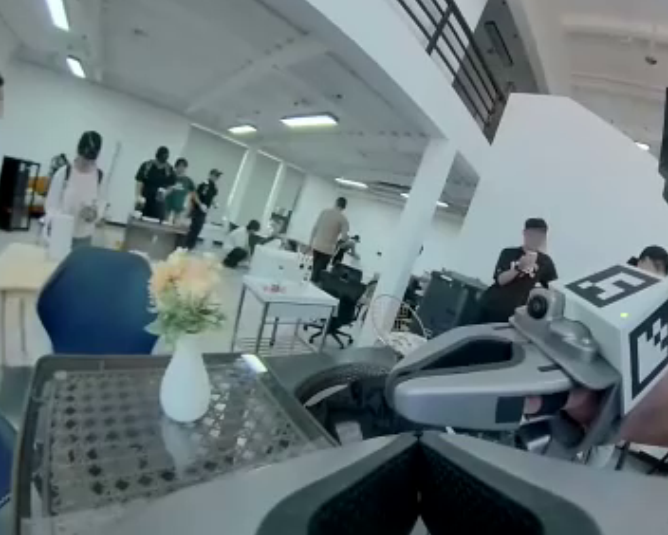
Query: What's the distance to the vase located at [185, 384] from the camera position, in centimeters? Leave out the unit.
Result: 56
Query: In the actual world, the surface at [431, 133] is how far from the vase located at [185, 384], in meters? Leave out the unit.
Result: 3.11
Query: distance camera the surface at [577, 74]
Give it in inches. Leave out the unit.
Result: 149
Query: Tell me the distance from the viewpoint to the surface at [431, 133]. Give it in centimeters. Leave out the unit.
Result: 283
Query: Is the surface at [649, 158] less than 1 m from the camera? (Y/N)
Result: N
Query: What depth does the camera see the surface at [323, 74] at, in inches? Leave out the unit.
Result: 116
